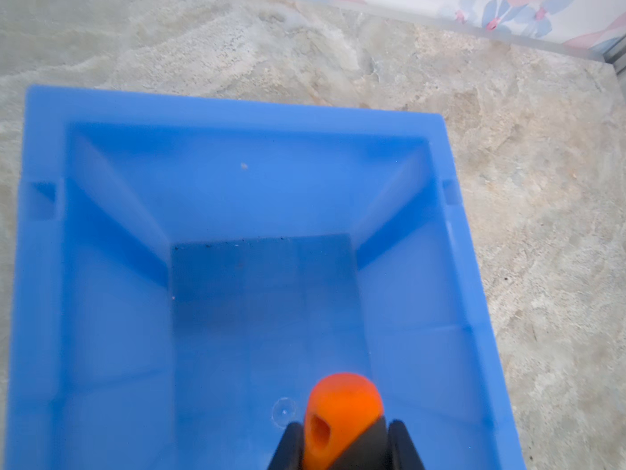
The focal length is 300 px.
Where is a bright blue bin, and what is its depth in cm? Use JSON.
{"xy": [247, 252], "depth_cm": 20.6}
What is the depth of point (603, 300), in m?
0.295
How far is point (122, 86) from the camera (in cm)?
21.2
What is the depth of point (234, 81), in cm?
23.6
